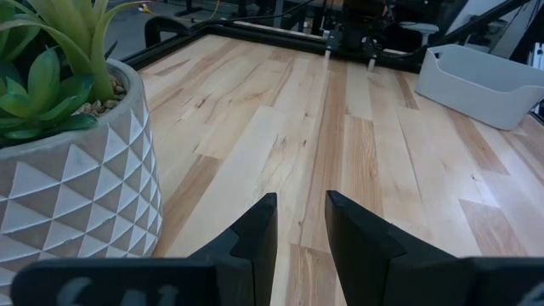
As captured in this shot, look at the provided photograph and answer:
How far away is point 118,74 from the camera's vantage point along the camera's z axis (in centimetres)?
17.7

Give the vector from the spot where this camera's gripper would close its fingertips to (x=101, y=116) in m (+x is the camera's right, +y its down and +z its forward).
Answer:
(-0.092, -0.037, 0.019)

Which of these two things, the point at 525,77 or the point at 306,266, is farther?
the point at 525,77

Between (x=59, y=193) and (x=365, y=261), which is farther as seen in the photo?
(x=59, y=193)

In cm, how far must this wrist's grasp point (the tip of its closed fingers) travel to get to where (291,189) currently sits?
18.1

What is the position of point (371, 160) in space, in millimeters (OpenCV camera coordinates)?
(123, 6, 350)

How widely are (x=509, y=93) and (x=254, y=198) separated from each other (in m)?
0.449

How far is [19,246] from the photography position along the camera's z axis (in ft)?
0.398

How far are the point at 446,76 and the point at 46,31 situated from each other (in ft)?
1.856

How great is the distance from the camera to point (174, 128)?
35.2cm

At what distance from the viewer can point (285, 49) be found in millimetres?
689

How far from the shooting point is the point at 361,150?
14.41 inches

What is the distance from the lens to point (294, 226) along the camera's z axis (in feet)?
0.825

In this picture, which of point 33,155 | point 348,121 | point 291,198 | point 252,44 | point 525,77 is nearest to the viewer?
point 33,155

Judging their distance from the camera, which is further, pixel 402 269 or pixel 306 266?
pixel 306 266

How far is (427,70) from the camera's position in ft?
1.716

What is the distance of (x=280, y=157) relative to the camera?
33.1cm

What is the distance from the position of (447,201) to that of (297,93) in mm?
287

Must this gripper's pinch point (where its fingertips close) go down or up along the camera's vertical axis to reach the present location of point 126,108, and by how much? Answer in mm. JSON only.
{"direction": "up", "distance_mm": 43}

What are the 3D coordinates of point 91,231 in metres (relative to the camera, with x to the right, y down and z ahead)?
(-0.096, 0.040, 0.142)

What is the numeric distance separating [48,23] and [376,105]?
0.457 m

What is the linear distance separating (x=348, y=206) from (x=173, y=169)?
241 millimetres

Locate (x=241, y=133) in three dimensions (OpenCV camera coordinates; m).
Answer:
(-0.043, -0.028, 0.361)

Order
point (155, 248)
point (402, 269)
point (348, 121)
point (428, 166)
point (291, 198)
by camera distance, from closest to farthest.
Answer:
point (402, 269) → point (155, 248) → point (291, 198) → point (428, 166) → point (348, 121)

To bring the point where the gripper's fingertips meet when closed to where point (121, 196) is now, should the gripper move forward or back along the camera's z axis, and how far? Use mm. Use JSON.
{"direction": "forward", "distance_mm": 41}

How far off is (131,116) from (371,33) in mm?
648

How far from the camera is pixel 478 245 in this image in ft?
0.852
